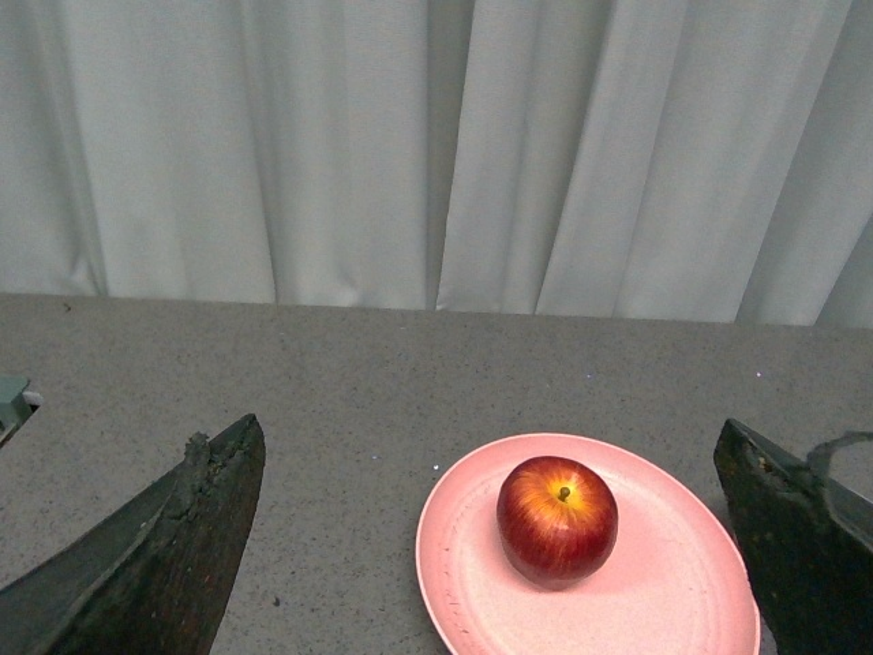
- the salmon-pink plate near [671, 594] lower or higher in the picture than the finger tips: Lower.
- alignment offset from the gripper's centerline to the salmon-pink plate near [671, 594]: 152 millimeters to the right, 273 millimeters down.
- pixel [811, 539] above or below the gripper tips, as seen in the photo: Below.
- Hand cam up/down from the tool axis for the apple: Down.
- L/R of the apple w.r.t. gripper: Right.
